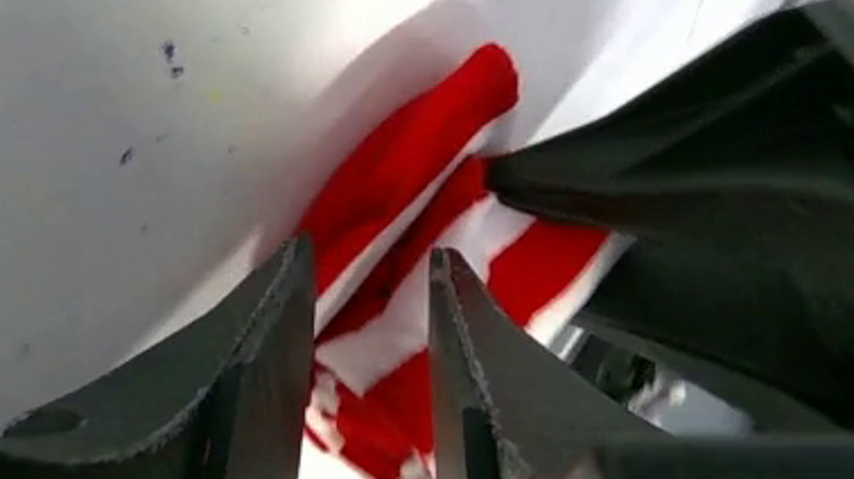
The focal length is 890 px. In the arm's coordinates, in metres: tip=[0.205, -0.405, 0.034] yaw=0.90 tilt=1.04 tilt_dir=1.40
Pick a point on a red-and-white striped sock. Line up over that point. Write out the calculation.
Red-and-white striped sock: at (405, 197)
Where the gripper would land: (263, 222)
Error right in the image: about 0.030 m
Error up in the image: about -0.004 m
Image right, in the arm's axes = (cos(yaw), sin(yaw)) = (cos(0.90), sin(0.90)) = (0.622, 0.783)
Image up, in the arm's axes = (-sin(yaw), cos(yaw)) = (-0.783, 0.622)
Move = error right * image right + error up * image up = 0.030 * (0.622, 0.783) + (-0.004) * (-0.783, 0.622) = (0.022, 0.021) m
New position = tip + move = (0.205, -0.405) + (0.022, 0.021) = (0.227, -0.384) m
Length of the move = sqrt(0.022^2 + 0.021^2) = 0.030 m
Lined up already (within 0.02 m)? 0.030 >= 0.02, so no
